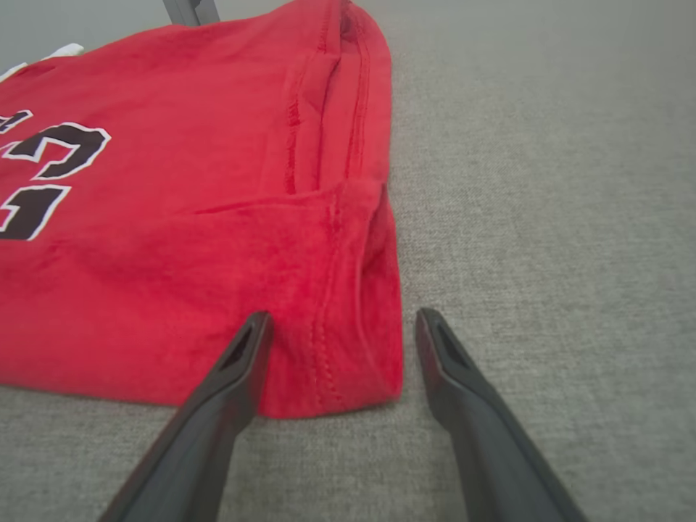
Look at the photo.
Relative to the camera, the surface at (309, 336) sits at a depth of 9cm.
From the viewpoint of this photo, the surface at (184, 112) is 19cm away.
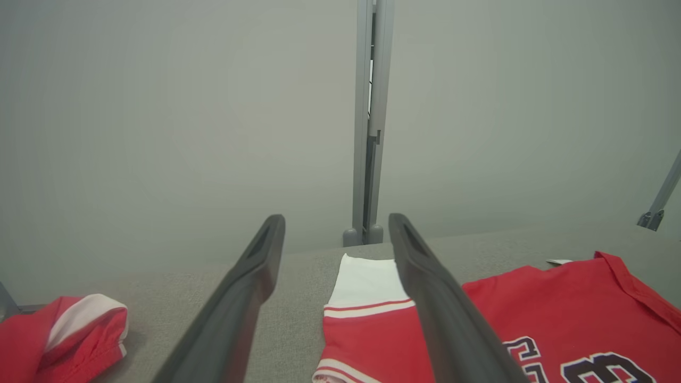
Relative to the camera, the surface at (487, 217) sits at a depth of 78cm.
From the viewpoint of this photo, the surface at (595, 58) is 62cm away.
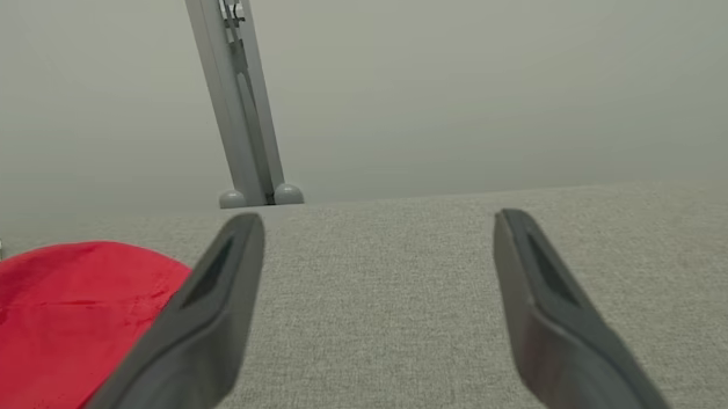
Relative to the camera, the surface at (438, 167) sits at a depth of 77cm.
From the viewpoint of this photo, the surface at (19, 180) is 83cm away.
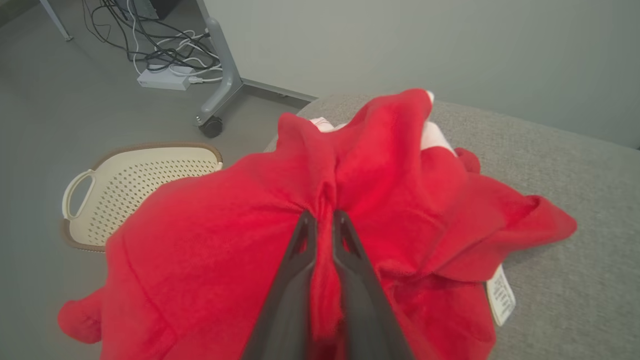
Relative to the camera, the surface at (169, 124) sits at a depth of 89cm.
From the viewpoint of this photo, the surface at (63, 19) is 149cm away.
